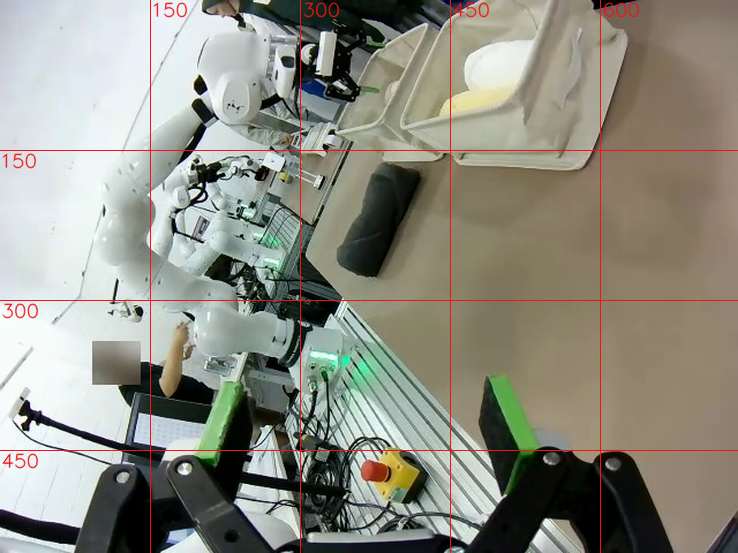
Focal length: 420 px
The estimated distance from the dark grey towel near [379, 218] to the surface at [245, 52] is 15.3 inches.
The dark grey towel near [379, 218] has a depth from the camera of 28.7 inches.
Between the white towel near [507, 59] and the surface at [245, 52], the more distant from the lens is the surface at [245, 52].
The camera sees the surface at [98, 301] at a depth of 176.3 inches.
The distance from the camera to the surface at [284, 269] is 86.0 inches.
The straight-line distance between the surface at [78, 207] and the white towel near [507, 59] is 208.4 inches.
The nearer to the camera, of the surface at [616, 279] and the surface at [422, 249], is the surface at [616, 279].
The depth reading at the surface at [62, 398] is 107.5 inches.
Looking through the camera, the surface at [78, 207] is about 164.4 inches away.
